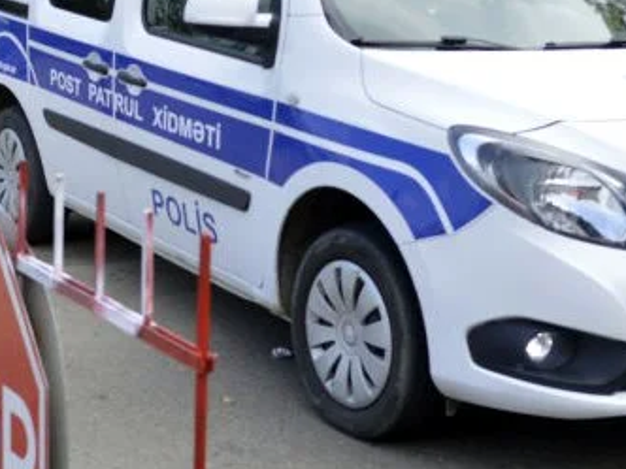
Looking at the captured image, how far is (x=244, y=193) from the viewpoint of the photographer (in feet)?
19.0

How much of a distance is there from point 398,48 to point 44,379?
3.06 metres

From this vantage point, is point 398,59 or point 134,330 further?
point 398,59

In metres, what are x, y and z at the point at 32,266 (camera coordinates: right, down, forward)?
(-0.51, 0.06, 2.81)

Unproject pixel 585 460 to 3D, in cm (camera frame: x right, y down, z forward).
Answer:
(88, 74, 526)

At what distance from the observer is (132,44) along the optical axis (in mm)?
6469

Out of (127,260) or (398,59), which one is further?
(127,260)

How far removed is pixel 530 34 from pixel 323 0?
76 cm

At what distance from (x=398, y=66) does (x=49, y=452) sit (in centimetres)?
288

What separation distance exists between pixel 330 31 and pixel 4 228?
2.86 metres

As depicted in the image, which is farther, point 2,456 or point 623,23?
point 623,23

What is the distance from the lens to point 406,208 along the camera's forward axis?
5.02 meters

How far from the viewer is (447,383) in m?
4.91

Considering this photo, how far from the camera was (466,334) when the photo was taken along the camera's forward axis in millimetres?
4847

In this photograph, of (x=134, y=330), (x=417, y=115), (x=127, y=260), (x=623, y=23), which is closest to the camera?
(x=134, y=330)

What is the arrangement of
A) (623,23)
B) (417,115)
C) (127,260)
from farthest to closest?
(127,260) → (623,23) → (417,115)

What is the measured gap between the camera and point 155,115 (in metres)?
6.28

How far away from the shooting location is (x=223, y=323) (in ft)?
22.4

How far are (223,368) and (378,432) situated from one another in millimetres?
1084

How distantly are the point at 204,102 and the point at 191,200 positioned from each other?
42 cm

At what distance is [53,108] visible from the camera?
7.21 meters

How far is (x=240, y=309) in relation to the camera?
703cm

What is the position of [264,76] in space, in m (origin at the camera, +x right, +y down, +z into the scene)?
(-0.17, -0.57, 5.68)
